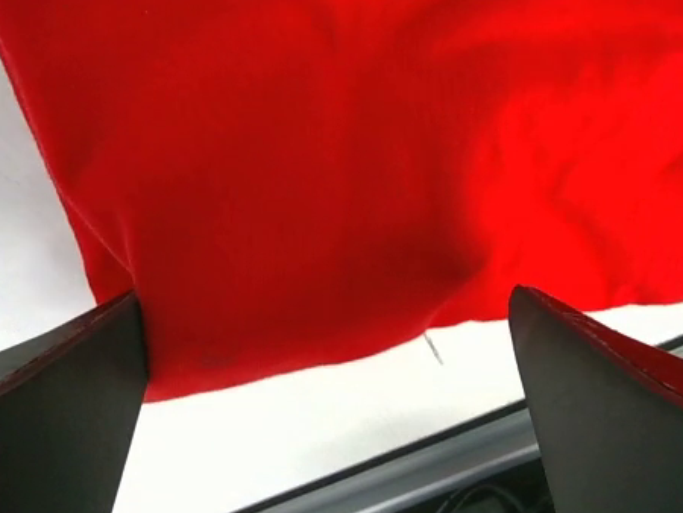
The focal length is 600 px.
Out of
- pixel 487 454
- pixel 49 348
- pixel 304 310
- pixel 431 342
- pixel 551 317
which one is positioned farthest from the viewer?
pixel 487 454

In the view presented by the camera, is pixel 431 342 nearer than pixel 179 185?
No

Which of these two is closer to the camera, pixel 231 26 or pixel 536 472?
pixel 231 26

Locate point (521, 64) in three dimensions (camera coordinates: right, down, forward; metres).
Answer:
(0.040, -0.043, 0.131)

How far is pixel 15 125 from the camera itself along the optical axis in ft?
0.47

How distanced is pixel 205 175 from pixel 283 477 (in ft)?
0.58

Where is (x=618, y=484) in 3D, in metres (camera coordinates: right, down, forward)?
(0.043, 0.036, 0.094)

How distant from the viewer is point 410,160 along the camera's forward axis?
0.13 meters

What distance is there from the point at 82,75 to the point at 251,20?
0.113 ft

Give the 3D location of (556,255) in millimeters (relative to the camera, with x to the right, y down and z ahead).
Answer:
(59, 0, 164)

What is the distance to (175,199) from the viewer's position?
0.12m

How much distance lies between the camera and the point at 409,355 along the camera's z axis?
0.727ft

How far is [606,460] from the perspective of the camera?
98 millimetres

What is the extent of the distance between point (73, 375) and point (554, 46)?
4.75 inches

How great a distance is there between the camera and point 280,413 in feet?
0.76

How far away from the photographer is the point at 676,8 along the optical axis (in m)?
0.14

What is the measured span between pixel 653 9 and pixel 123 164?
0.412 ft

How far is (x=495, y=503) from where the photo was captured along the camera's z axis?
29.7 centimetres

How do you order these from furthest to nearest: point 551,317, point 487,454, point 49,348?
point 487,454
point 551,317
point 49,348

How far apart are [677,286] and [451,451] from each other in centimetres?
14.0

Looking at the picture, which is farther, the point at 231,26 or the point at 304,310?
the point at 304,310

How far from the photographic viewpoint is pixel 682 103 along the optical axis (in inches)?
5.94

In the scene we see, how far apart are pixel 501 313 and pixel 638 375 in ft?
0.29
